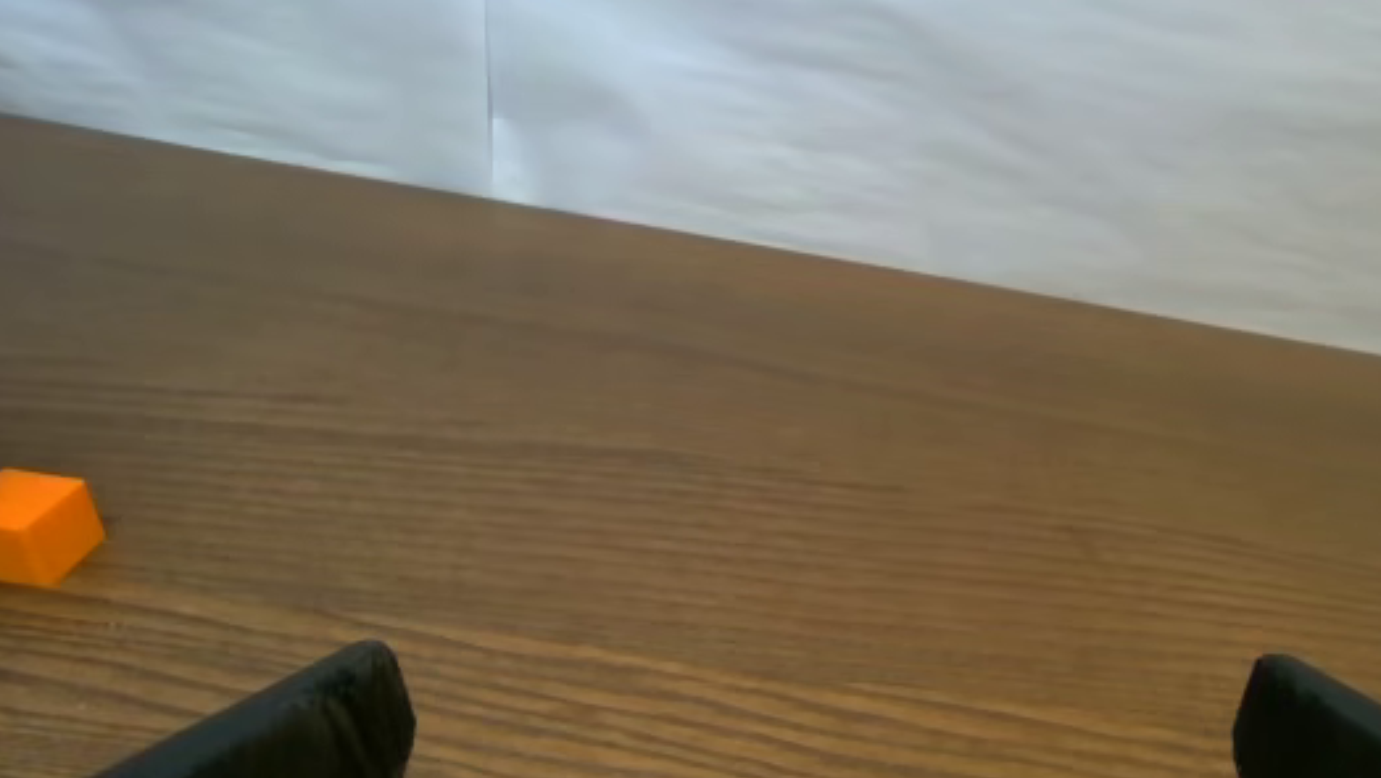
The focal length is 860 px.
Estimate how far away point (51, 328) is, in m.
0.398
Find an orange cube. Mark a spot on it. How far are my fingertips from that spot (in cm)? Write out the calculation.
Where the fingertips would meet: at (824, 689), depth ~ 9.8 cm
Orange cube: at (38, 518), depth ~ 27.5 cm
Ahead = object depth - fingertip depth = 27.5 - 9.8 = 17.7 cm
Right of the fingertips ~ -25.3 cm
Down from the fingertips ~ -0.2 cm
Straight-line distance = sqrt(ahead**2 + right**2 + down**2) = sqrt(17.7**2 + (-25.3)**2 + (-0.2)**2) = 30.9 cm
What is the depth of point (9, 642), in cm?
26.4
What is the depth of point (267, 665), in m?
0.273
